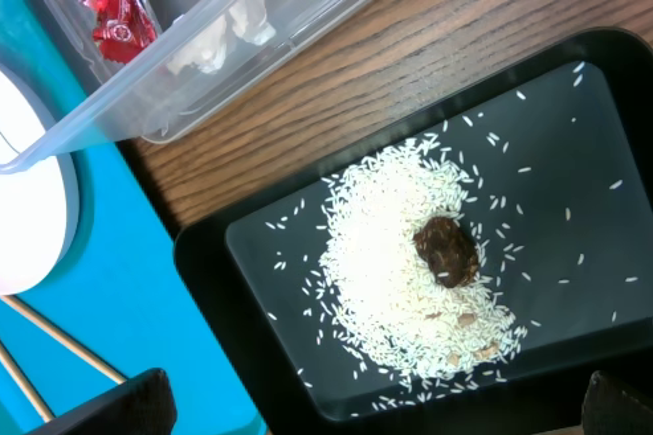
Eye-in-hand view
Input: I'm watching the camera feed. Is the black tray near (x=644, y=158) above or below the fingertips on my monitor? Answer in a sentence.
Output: In the photo, the black tray near (x=644, y=158) is above the fingertips.
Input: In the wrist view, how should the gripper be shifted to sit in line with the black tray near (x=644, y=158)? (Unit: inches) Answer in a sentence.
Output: Depth aside, aligning with the black tray near (x=644, y=158) needs a move of 5in right and 1in up.
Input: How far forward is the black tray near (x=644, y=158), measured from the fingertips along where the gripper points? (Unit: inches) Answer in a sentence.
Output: The fingertips would come level with the black tray near (x=644, y=158) after a forward move of 6in.
